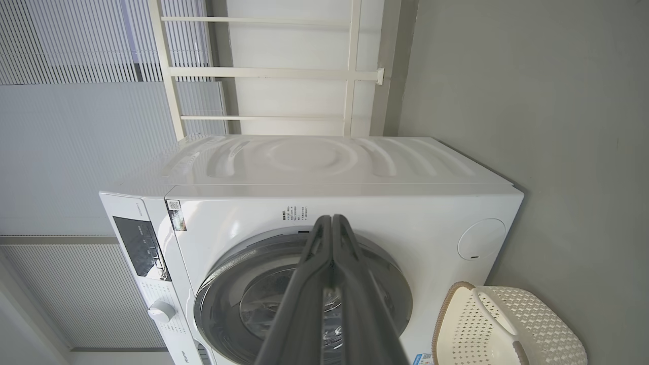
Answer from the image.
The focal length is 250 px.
The depth of the point at (180, 321) is 19.6 inches.
The depth of the point at (203, 237) is 16.5 inches.
The depth of the point at (255, 45) is 39.4 inches.
